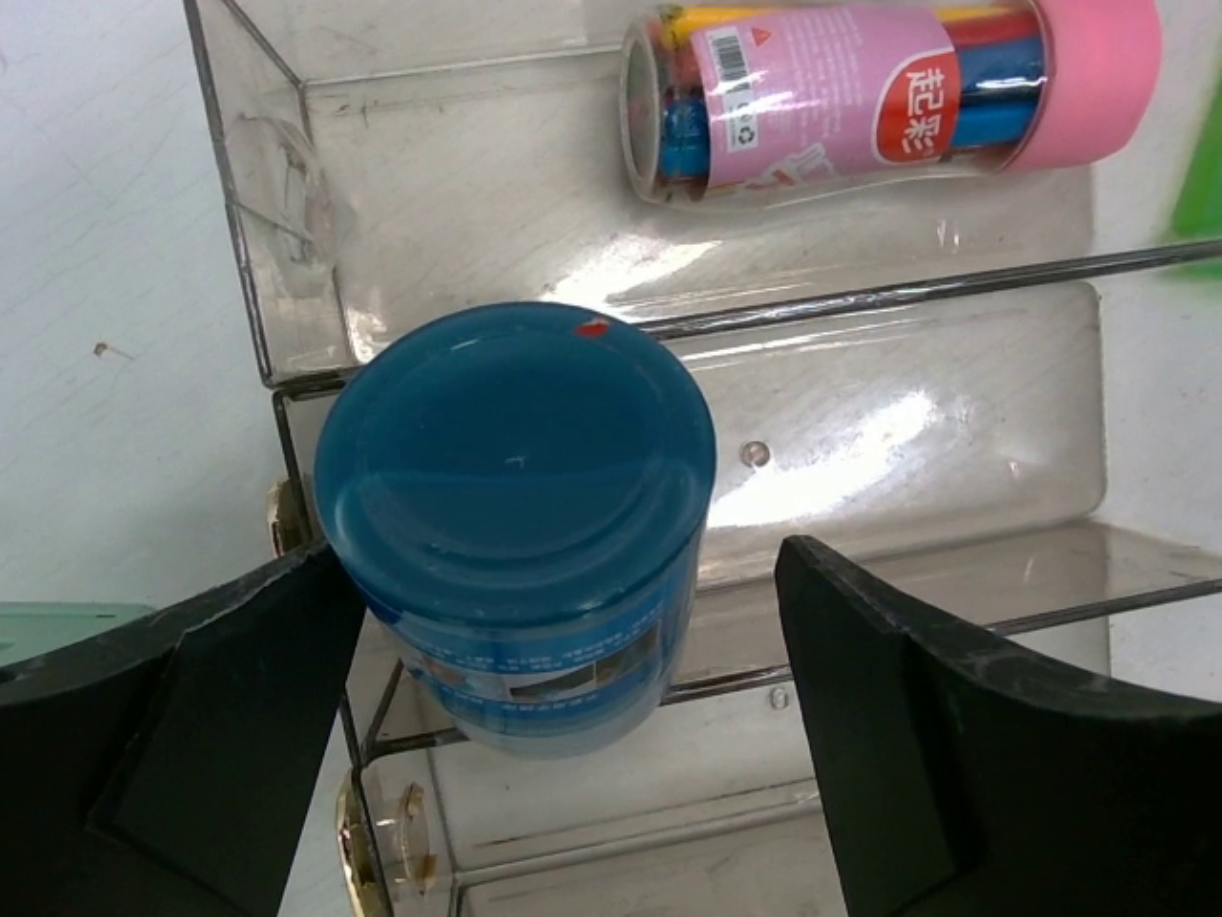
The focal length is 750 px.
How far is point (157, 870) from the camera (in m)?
0.08
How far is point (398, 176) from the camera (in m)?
0.20
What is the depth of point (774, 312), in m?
0.22
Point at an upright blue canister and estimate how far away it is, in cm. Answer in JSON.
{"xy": [510, 478], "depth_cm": 11.2}
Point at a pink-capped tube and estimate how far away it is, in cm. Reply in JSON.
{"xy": [860, 86], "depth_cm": 16.6}
